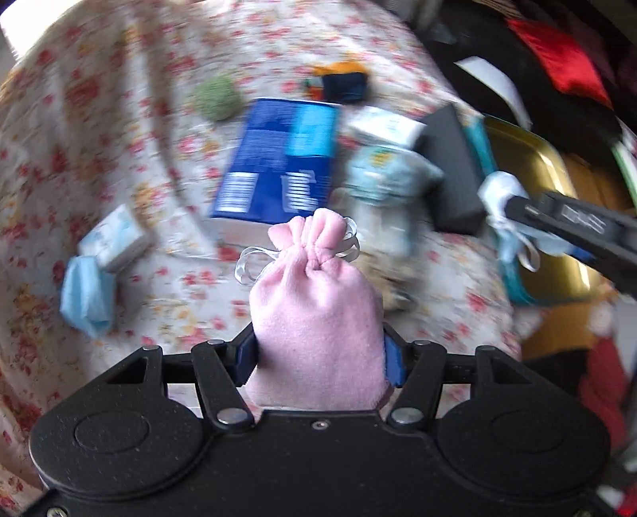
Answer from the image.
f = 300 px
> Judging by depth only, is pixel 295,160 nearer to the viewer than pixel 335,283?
nope
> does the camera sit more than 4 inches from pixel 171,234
yep
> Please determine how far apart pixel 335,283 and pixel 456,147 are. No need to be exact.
approx. 10 inches
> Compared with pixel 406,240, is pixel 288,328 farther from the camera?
nope
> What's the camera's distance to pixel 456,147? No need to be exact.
approx. 11 inches
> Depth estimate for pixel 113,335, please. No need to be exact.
approx. 9 inches
